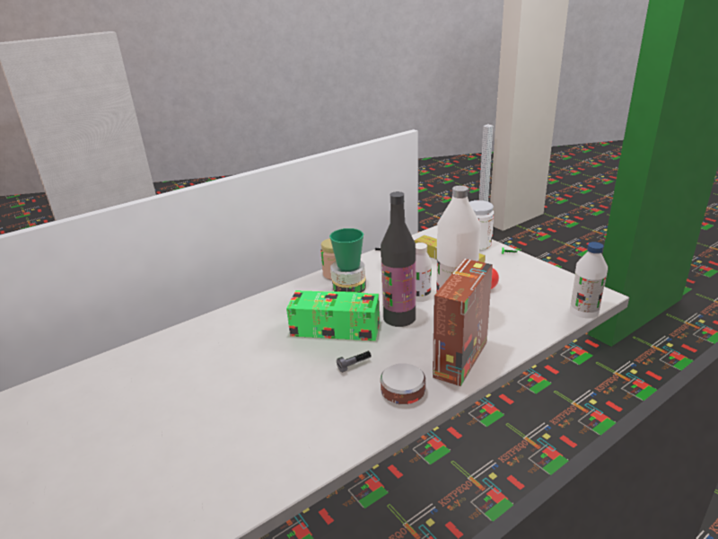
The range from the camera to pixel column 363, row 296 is 120 cm.
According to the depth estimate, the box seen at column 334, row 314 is 116 cm from the camera.
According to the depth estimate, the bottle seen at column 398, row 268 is 115 cm from the camera.
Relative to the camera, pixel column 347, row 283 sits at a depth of 132 cm.
